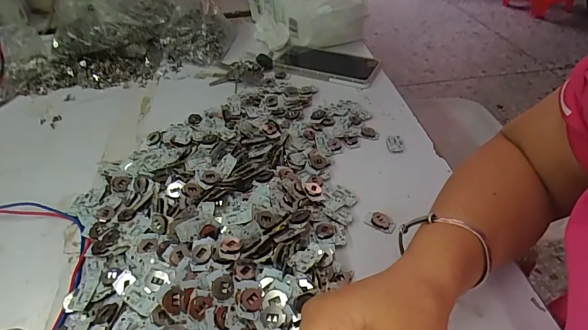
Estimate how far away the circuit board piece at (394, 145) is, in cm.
45.9
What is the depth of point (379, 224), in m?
0.367
